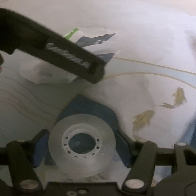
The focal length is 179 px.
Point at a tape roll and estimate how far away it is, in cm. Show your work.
Pixel: (81, 147)
Edges: (53, 159), (112, 130)
Size in pixels = √((112 - 53)² + (159 - 130)²) = 66 px
True size ≈ 5.2 cm
Distance = focal length × true size / size in pixels = 179 × 5.2 / 66 = 14.1 cm
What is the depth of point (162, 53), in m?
0.27
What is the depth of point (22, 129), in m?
0.17
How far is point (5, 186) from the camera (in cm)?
5.2
